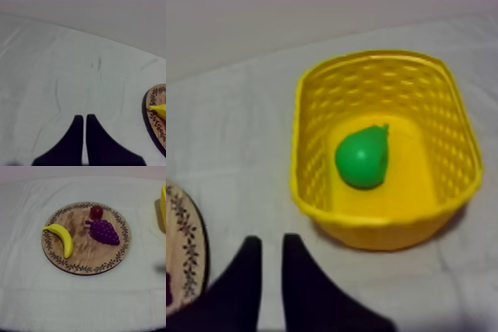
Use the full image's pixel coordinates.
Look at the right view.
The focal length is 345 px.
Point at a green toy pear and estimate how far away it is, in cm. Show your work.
Pixel: (362, 157)
Edges: (361, 130), (361, 189)
Size in pixels = 189 - 130 = 59 px
Real size: about 7.0 cm
Depth = focal length * real size / size in pixels = 345 * 7.0 / 59 = 40.9 cm
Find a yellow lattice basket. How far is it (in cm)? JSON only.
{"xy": [316, 100], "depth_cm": 41.8}
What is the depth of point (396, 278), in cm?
34.5
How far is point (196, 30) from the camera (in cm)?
56.5
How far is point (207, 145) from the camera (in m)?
0.515
